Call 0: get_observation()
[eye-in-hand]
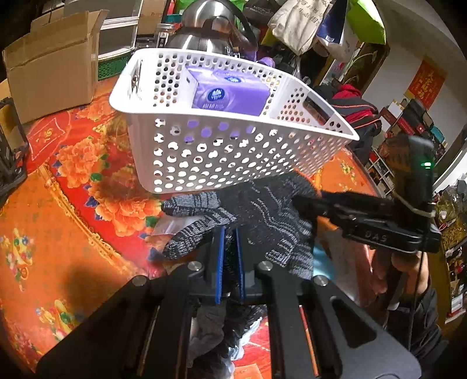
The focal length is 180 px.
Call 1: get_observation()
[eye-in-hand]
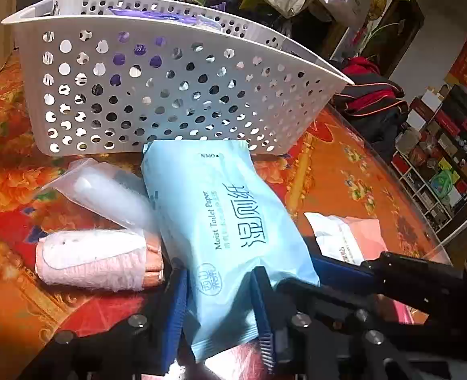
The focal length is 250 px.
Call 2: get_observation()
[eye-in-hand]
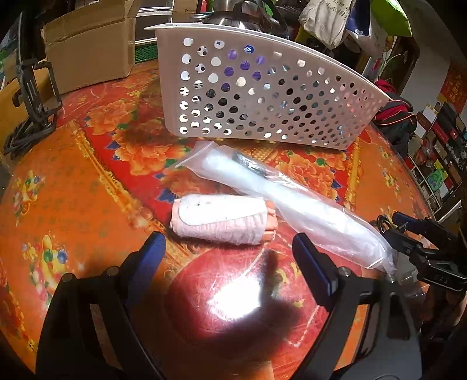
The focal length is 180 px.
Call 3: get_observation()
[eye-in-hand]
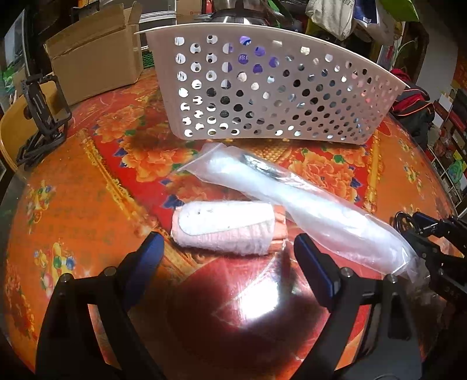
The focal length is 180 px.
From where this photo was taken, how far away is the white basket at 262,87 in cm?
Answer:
12.9
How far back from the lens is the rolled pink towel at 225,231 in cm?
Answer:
10.4
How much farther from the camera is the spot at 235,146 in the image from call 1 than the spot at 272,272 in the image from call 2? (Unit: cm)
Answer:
6.8
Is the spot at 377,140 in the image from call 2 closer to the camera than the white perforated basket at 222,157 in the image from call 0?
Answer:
no
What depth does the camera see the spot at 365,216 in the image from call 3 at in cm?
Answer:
12.1
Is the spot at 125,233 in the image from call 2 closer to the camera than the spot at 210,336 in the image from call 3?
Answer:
no
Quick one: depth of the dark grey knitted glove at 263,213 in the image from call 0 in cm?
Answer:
16.1
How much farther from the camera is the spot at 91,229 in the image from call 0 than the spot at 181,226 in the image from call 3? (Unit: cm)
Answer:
4.3
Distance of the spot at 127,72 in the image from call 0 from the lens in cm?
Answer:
12.4
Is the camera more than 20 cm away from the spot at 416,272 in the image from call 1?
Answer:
no
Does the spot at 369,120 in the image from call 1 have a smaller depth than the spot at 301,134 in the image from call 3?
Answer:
no
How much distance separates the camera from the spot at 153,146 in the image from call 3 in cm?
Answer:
18.7
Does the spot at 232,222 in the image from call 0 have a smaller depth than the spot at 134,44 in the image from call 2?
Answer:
yes
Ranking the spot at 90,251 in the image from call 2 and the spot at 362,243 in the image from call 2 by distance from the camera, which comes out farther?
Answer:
spot at 362,243 in the image from call 2
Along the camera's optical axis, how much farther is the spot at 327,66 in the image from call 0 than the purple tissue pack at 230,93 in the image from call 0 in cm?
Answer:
133.8
